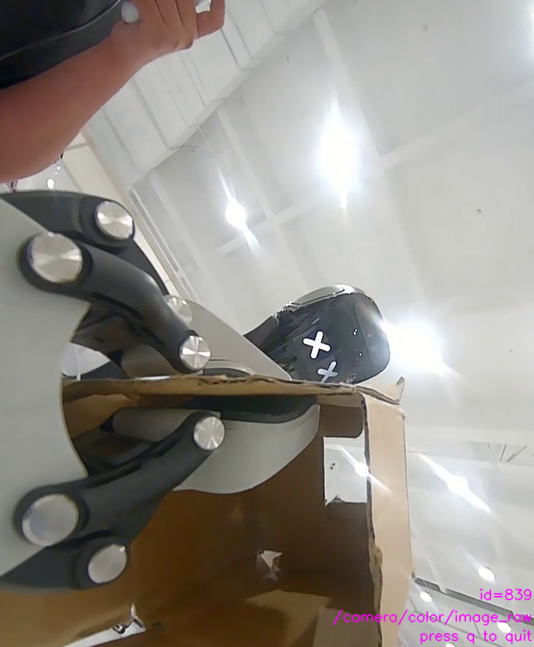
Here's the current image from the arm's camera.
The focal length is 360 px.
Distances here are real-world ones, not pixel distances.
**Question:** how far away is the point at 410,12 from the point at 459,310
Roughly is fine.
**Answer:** 9 ft

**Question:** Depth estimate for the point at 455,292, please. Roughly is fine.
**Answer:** 11 ft

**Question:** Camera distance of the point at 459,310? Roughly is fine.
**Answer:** 11 ft

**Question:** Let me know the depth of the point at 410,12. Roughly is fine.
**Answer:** 10 ft

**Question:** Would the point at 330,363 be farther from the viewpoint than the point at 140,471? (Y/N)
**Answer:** Y

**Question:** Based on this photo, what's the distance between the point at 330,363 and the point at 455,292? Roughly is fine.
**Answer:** 11 ft

